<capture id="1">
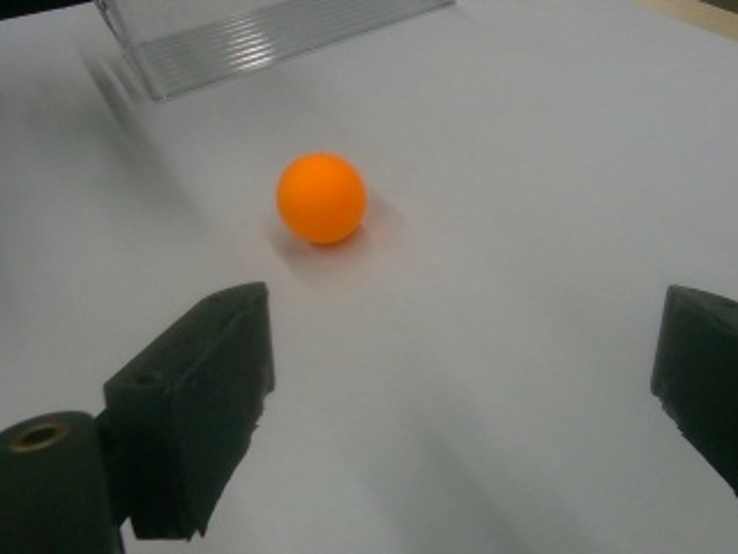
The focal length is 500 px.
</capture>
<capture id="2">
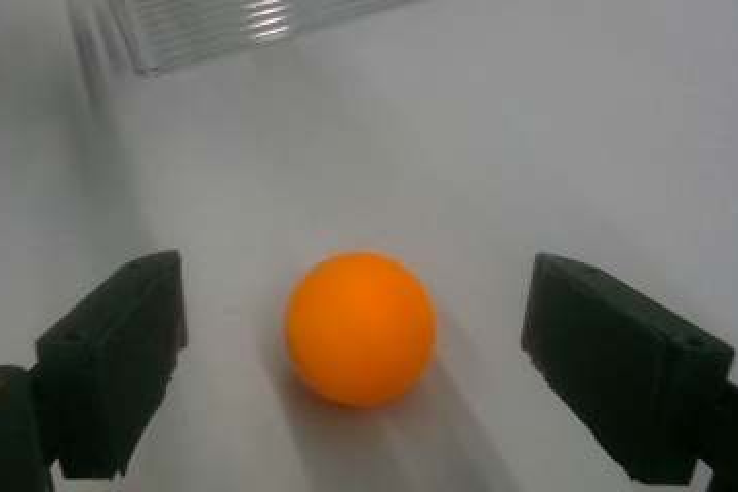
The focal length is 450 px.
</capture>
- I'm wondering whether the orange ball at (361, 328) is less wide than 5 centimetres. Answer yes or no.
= Yes.
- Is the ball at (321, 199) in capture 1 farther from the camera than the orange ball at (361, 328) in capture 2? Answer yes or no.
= Yes.
